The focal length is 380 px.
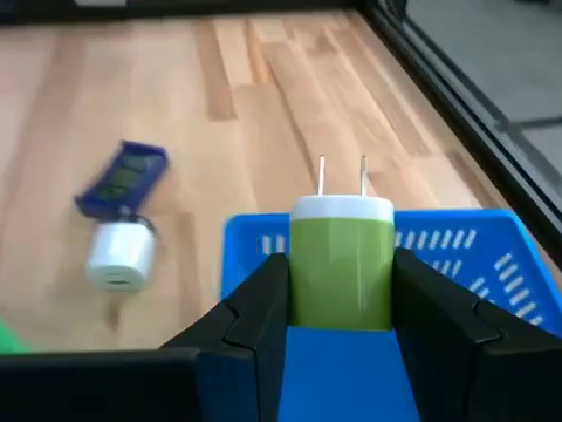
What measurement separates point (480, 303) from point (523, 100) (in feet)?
7.217

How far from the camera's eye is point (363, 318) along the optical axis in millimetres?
95

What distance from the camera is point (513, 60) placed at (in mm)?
2073

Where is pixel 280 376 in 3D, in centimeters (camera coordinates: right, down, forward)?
(0.0, 3.8, 8.9)

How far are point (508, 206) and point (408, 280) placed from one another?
0.771 ft

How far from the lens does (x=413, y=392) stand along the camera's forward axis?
0.279 feet

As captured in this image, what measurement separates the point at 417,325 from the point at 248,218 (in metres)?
0.121

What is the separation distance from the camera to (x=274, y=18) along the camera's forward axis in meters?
0.464

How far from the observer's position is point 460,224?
0.642ft

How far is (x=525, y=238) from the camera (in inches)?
7.21

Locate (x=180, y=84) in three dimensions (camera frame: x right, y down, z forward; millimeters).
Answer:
(-94, -119, 367)

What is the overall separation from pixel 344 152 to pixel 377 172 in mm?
32

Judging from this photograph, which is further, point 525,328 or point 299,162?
point 299,162

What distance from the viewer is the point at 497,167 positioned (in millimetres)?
284

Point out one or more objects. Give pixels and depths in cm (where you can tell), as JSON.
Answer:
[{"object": "prongs", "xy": [321, 178]}, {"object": "blue tray", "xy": [466, 270], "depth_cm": 21.6}, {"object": "dark blue block", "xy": [123, 177], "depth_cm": 26.7}, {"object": "green charger plug", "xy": [341, 264], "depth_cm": 9.7}, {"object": "white plug", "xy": [120, 254], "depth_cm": 21.2}]

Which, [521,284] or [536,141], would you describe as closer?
[521,284]

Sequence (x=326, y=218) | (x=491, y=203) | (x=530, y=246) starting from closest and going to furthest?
(x=326, y=218), (x=530, y=246), (x=491, y=203)

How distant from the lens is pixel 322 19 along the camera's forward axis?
18.34 inches
